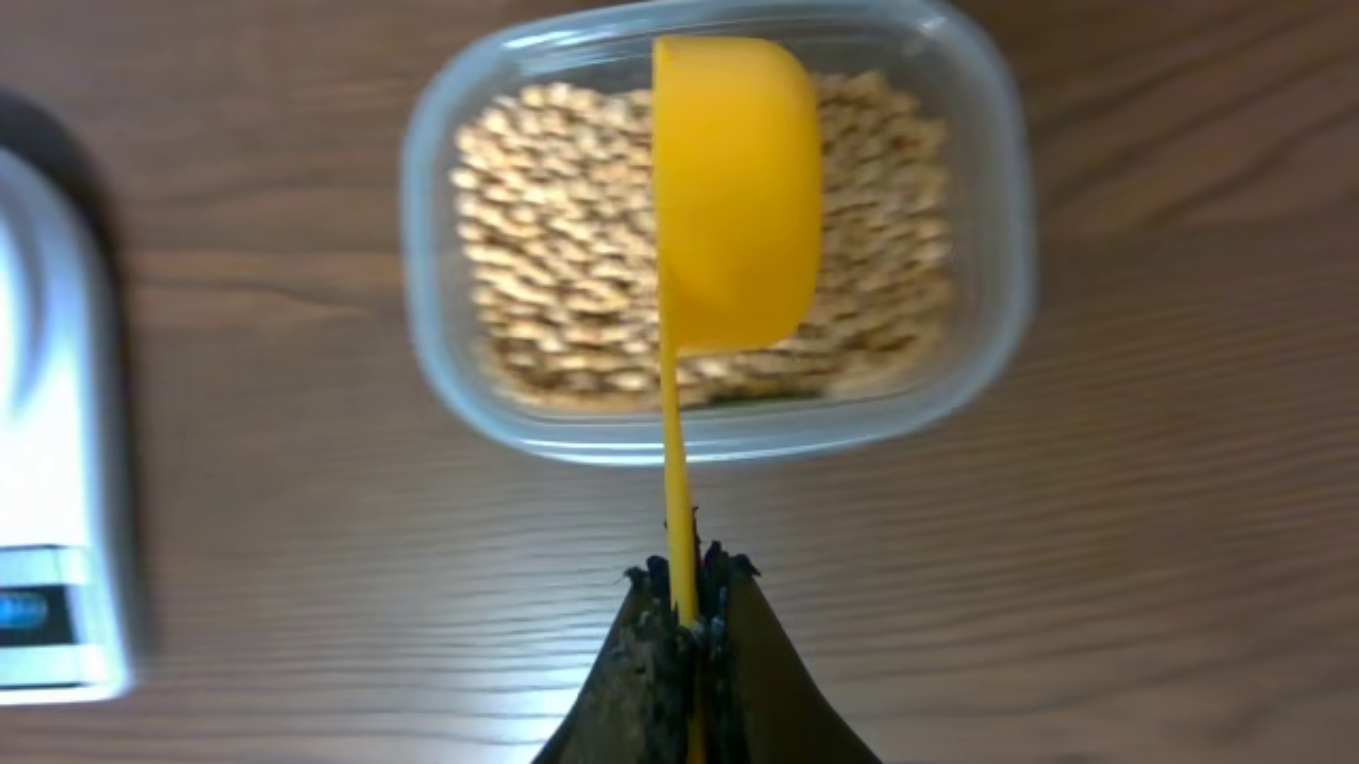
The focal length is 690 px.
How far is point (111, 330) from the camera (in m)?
0.26
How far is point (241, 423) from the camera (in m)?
0.27
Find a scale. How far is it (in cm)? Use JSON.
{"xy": [64, 448], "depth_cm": 24.7}
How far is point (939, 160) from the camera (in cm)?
19.4
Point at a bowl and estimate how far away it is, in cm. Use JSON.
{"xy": [907, 39], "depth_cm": 17.8}
